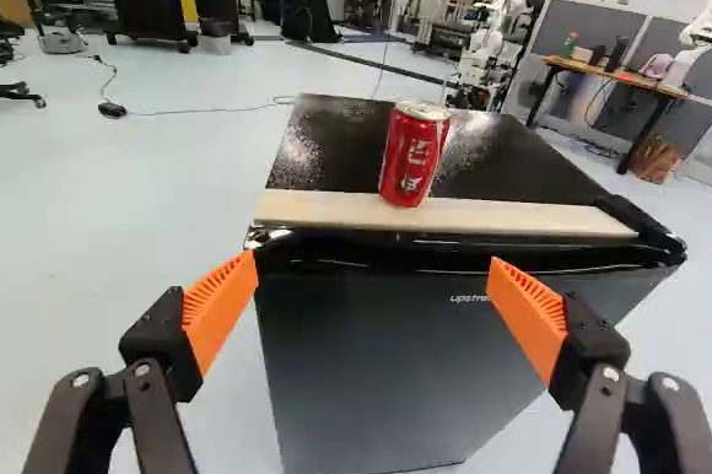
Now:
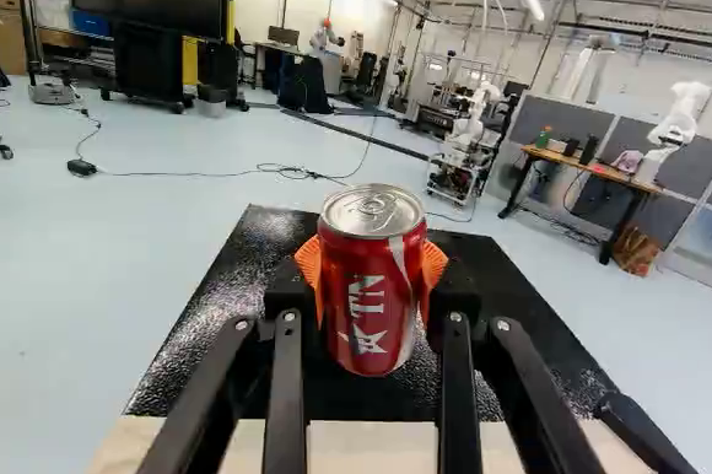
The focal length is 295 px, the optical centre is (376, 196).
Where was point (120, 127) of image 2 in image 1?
[134, 70]
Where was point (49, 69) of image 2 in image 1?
[52, 17]
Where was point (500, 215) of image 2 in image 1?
hidden
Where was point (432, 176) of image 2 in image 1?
[448, 98]
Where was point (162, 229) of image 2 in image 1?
[200, 159]
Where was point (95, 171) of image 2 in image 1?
[125, 112]
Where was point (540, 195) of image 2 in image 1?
[561, 111]
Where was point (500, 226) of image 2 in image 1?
hidden
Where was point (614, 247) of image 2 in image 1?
[633, 157]
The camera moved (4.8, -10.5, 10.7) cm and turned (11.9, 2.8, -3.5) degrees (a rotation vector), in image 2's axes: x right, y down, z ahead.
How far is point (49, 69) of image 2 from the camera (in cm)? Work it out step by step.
Match in image 1: (52, 17)
Lens distortion: too large to triangulate
Depth ≈ 344.9 cm
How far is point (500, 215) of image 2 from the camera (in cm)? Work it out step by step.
Match in image 1: hidden, so can't triangulate
Depth ≈ 296.6 cm
